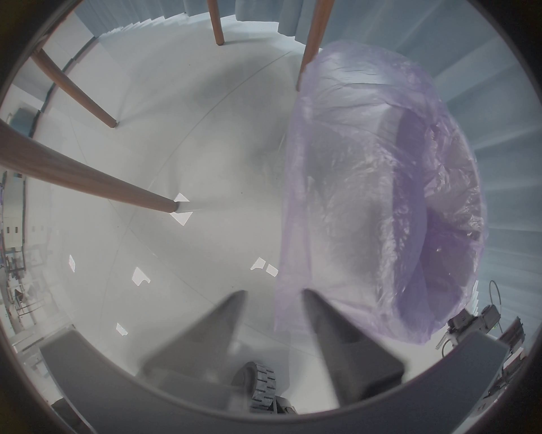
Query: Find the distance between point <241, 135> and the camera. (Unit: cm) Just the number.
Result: 28.6
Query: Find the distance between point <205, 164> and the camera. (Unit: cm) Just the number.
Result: 28.2
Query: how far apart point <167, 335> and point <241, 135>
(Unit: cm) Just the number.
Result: 53.8
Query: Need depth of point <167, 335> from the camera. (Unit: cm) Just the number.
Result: 27.0
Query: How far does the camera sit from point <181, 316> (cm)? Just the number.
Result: 27.3
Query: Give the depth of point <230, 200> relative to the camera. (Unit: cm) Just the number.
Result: 28.5
